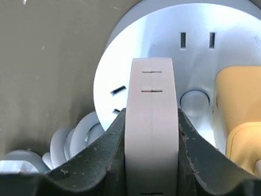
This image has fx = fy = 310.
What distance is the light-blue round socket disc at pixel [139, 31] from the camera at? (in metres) approximately 0.13 metres
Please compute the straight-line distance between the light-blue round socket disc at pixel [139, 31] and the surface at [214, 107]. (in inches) approximately 2 inches
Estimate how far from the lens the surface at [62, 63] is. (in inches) approximately 7 inches
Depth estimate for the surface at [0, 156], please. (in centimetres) approximately 23 centimetres
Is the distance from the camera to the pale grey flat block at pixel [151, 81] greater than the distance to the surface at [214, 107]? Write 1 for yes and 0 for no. 0
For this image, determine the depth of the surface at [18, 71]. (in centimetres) approximately 19 centimetres
